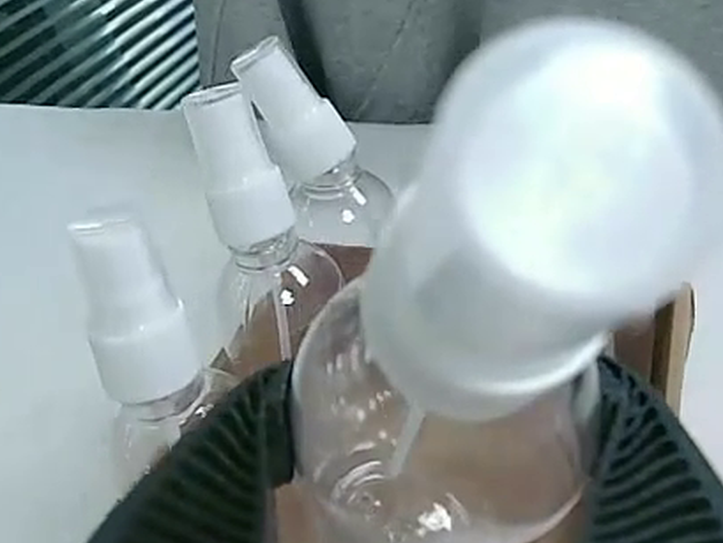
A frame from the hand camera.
Prompt: The point at column 407, row 2 farther than the point at column 319, row 441 by? [centimetres] Don't use digits.
Response: Thirty-five centimetres.

Prompt: delta depth the point at column 188, row 163 vs the point at column 522, row 22? [centimetres] Don't use digits.
Response: Eleven centimetres.

Prompt: Tell me the distance between the camera and the point at column 211, row 344. [centimetres] Don't use digits.
Response: Forty centimetres.

Prompt: How far into the scene is the point at column 329, row 216, counting from the camera? [centimetres] Don't use digits.
Response: Twenty-eight centimetres.

